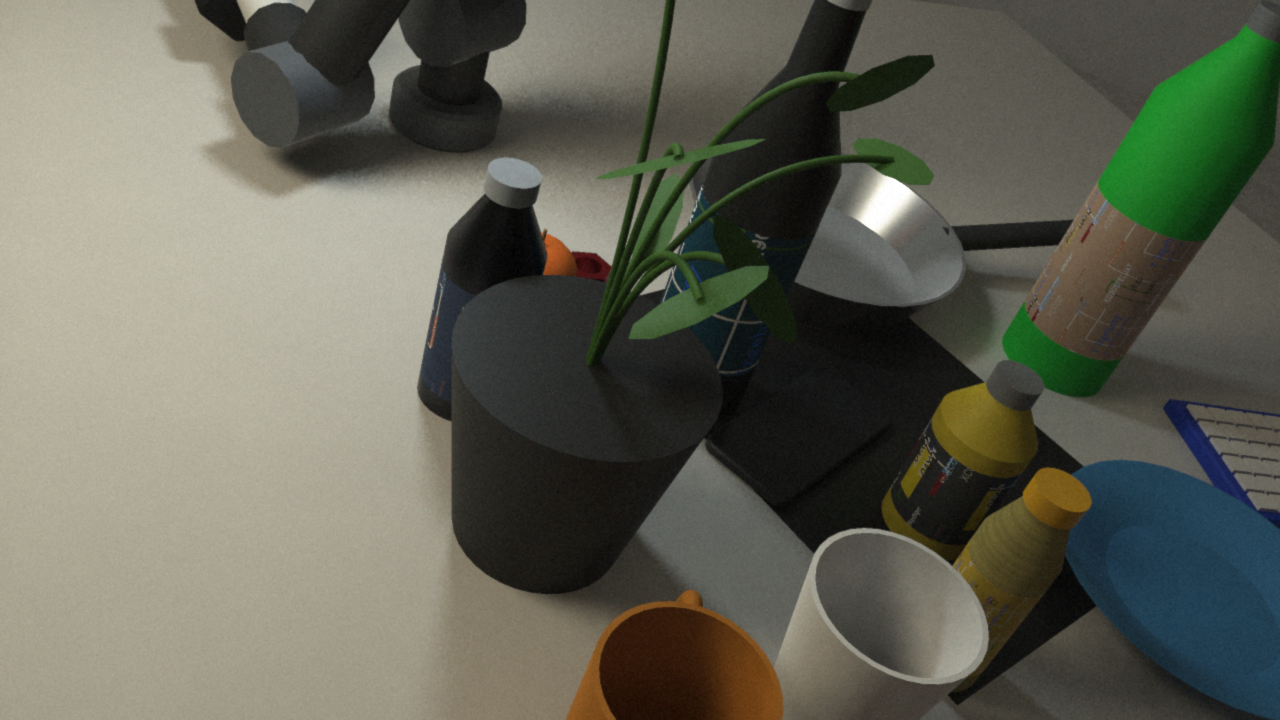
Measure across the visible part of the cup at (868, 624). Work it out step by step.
Actual size ~ 9.4 cm
Endpoints: (789, 624), (987, 624)
Size in the image = 987 - 789 = 198 px
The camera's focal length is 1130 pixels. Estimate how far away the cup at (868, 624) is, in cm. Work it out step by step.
Depth = focal length * actual size / size in the image = 1130 * 9.4 / 198 = 53.6 cm
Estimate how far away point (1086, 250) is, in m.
0.848
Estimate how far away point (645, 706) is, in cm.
53.7
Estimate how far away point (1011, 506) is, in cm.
58.6
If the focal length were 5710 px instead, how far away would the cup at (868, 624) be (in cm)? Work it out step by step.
Depth = focal length * actual size / size in the image = 5710 * 9.4 / 198 = 271.1 cm
